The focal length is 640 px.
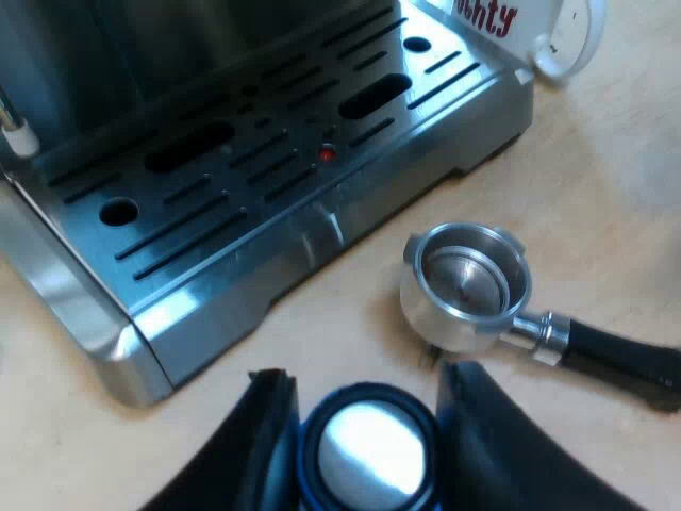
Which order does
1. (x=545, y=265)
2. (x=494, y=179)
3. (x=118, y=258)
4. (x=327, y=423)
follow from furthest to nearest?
(x=494, y=179) > (x=545, y=265) > (x=118, y=258) > (x=327, y=423)

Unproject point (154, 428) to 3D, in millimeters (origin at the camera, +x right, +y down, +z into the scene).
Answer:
(-97, 79, 325)

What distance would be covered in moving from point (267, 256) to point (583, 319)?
18.8cm

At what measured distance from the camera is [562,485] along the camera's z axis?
3.02 inches

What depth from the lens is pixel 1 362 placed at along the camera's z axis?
13.39 inches

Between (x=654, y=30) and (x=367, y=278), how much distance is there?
36.4cm

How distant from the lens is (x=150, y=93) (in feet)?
1.22

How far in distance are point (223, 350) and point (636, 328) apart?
0.775 feet

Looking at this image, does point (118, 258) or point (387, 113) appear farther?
point (387, 113)

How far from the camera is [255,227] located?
330 mm

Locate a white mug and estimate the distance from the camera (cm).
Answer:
(553, 32), 49.0 cm

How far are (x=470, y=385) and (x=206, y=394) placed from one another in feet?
0.84

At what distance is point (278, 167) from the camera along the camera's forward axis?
355 mm

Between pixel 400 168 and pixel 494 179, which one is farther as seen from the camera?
pixel 494 179

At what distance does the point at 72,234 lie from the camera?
0.32 meters

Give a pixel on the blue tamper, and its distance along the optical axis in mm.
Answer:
(368, 459), 104 mm

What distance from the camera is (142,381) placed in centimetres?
30.3

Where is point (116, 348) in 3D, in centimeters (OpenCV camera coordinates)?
(-10.4, 3.5, 29.1)

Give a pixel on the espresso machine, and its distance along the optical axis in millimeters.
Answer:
(265, 181), 348 millimeters

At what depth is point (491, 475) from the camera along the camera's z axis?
0.275 feet
